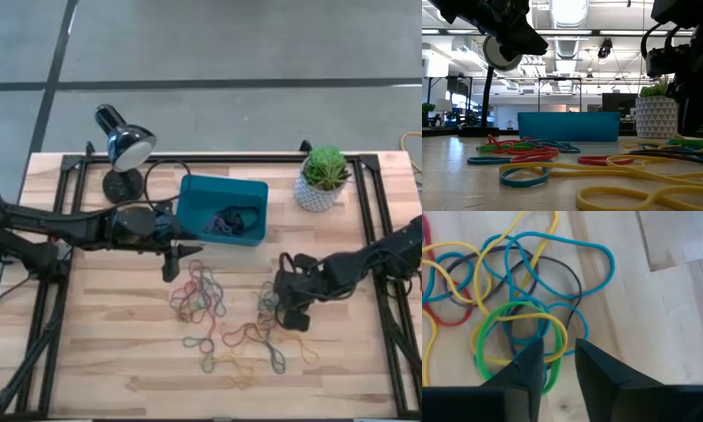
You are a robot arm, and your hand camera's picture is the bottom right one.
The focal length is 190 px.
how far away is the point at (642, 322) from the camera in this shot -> 13.2 cm
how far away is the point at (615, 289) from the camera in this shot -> 13.0 cm
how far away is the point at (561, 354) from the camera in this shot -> 12.3 cm
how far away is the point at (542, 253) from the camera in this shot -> 12.5 cm
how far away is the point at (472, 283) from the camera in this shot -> 12.2 cm
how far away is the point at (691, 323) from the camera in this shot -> 13.4 cm
